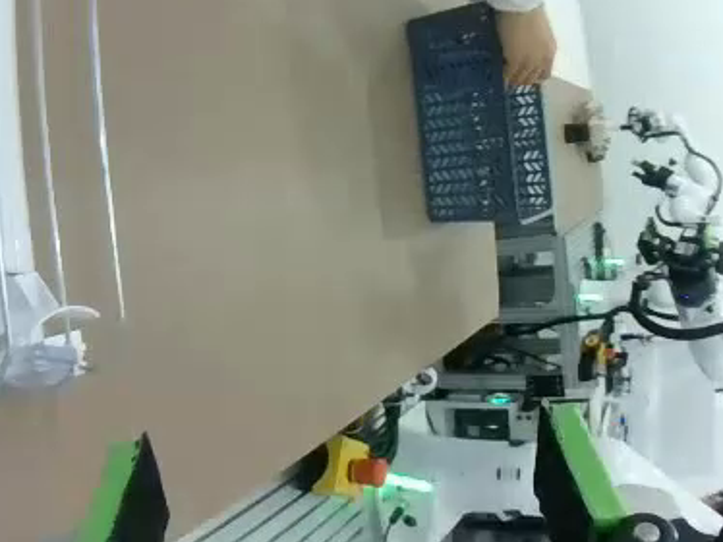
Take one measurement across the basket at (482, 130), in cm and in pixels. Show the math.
True size ≈ 27.6 cm
Edge pixels: (467, 7), (492, 218)
Size in pixels = √((492 − 467)² + (218 − 7)²) = 212 px
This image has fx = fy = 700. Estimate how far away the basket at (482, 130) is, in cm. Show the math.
Distance = focal length × true size ÷ size in pixels = 700 × 27.6 ÷ 212 = 91.1 cm
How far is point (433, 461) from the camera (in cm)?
102.2
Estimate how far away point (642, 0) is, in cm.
376.1
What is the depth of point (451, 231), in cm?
100.6
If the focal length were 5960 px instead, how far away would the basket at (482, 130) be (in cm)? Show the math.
Distance = focal length × true size ÷ size in pixels = 5960 × 27.6 ÷ 212 = 775.9 cm
